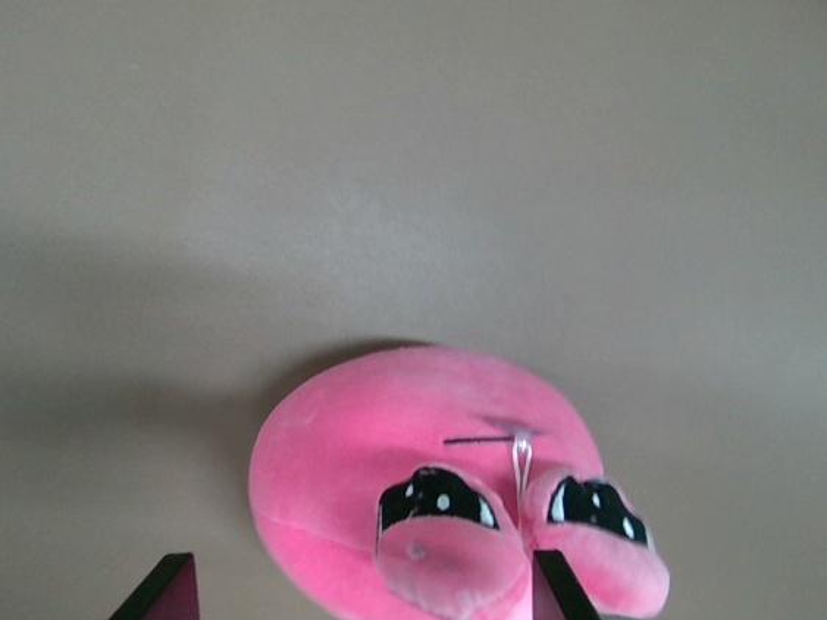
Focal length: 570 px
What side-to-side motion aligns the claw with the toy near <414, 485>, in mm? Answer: Right by 16 millimeters.
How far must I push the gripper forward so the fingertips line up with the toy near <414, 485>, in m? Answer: Around 0.042 meters.
